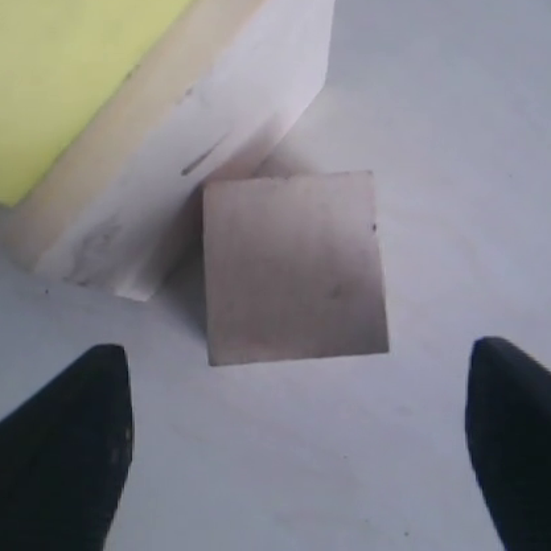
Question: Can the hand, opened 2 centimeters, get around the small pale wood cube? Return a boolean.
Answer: false

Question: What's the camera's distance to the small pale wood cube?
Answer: 14 centimeters

